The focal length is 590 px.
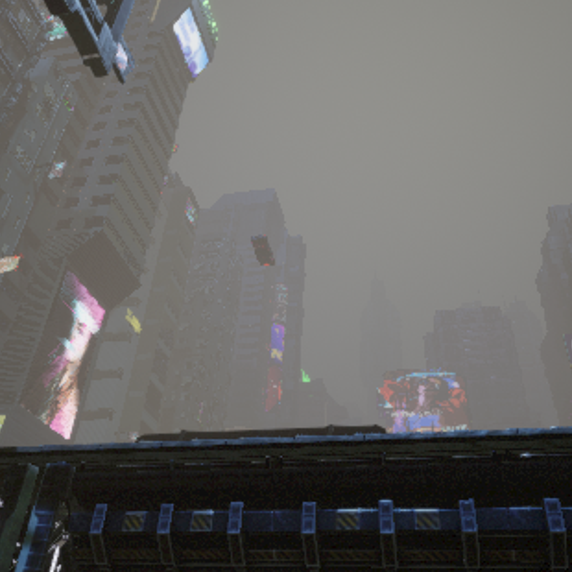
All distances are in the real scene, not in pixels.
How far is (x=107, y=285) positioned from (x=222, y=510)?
5352cm

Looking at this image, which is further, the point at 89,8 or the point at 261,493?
the point at 89,8

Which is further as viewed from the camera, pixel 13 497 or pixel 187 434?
pixel 187 434

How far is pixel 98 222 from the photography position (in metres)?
58.5

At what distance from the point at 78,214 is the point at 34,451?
51.6 metres

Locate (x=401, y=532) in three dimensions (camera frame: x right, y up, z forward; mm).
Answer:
(1961, -4195, 10011)

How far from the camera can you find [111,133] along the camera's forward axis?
66.4 metres

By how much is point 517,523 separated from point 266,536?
14.3ft

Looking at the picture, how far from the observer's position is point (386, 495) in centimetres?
1033

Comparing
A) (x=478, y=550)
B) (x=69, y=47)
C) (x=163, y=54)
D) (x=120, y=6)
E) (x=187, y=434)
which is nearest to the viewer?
(x=478, y=550)

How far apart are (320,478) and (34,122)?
179 ft

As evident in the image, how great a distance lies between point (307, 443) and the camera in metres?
10.6

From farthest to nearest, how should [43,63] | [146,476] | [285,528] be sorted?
1. [43,63]
2. [146,476]
3. [285,528]

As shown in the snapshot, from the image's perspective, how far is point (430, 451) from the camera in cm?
1064

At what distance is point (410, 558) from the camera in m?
9.91

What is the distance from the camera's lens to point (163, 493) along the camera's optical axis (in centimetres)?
1112

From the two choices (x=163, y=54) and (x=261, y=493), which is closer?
(x=261, y=493)

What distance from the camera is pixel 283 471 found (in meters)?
10.7

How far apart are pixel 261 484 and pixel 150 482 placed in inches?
85.0

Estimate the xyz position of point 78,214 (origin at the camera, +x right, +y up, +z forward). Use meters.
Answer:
(-20.84, 7.09, 59.44)

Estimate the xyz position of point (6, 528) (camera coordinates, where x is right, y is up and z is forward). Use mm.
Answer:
(-5408, -4702, 11438)

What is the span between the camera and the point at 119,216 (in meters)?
61.4

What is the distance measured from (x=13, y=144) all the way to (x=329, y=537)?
170ft
